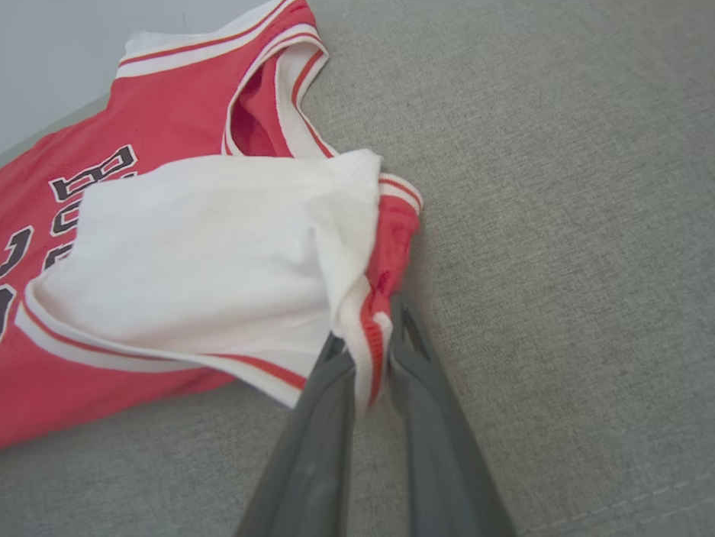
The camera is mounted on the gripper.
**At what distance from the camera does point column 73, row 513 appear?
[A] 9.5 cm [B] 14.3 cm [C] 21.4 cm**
B

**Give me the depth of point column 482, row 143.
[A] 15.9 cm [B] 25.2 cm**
A

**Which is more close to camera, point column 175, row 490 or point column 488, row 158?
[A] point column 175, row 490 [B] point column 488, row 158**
A

